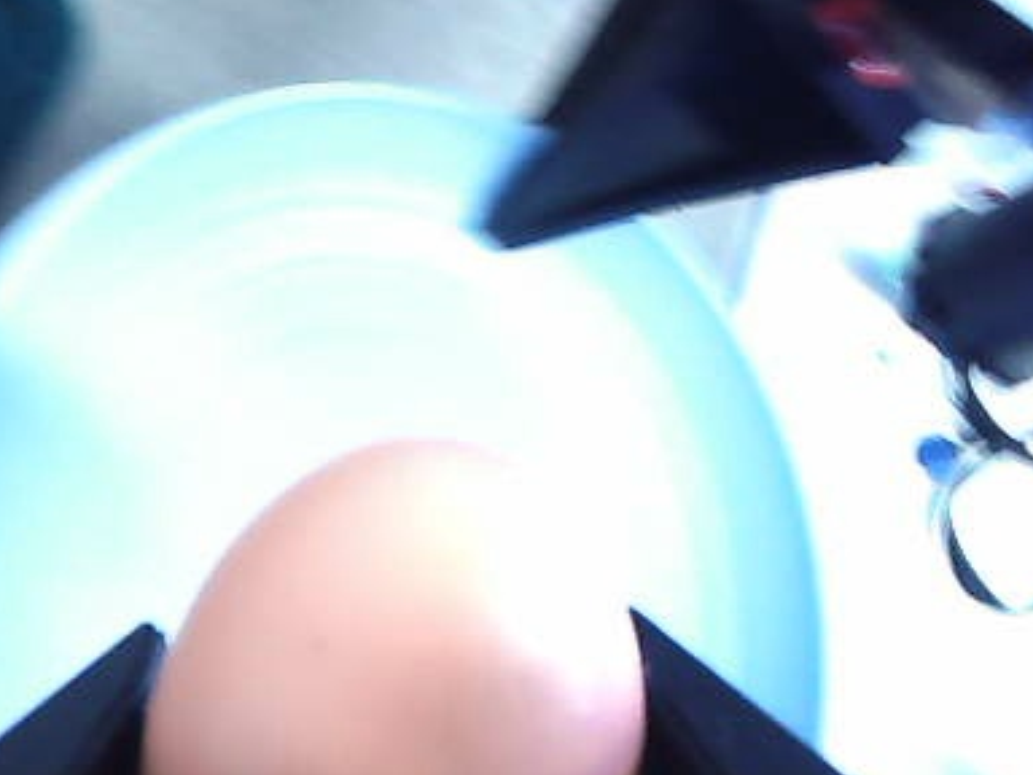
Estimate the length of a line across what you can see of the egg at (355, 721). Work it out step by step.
True size ≈ 4.1 cm
Opposite edges: (146, 721), (641, 721)
Apparent size = 641 - 146 = 495 px
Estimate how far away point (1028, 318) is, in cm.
41.1
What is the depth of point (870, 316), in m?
0.439
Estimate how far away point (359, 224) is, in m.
0.259
